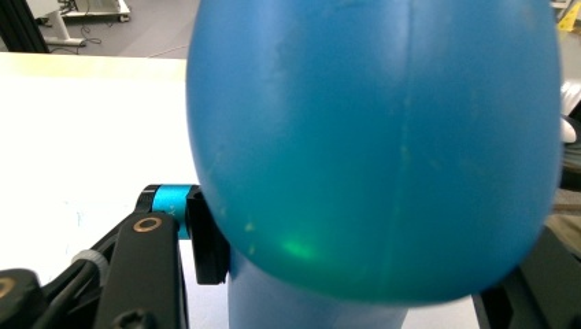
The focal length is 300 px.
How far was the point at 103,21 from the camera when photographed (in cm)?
253.6

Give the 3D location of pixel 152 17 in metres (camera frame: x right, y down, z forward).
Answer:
(-1.294, -1.384, 2.769)

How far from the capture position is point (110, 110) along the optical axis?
1.020 feet

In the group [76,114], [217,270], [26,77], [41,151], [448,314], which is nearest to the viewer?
[217,270]

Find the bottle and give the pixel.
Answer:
(376,137)

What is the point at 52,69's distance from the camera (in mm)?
403

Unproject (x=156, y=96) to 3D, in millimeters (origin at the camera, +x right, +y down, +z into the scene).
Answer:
(-155, -79, 343)

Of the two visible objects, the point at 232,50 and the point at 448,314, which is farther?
the point at 448,314

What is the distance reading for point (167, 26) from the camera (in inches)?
102.47

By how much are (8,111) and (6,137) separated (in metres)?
0.050

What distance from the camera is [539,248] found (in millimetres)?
61

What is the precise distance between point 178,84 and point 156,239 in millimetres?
348

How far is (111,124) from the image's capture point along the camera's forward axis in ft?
0.960

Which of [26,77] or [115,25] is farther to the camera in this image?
[115,25]

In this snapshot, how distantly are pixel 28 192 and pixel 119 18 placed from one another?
305.0 centimetres

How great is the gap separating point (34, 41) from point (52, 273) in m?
1.176

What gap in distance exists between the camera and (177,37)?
2.404m

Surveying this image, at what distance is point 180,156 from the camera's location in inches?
10.38
